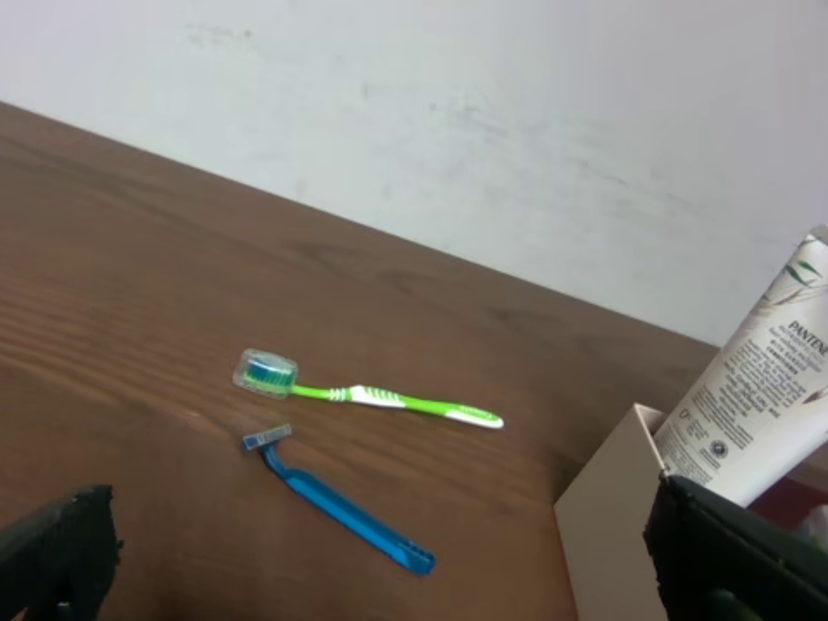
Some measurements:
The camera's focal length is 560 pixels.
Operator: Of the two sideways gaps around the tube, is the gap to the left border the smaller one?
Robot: no
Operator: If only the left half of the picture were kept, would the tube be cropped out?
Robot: yes
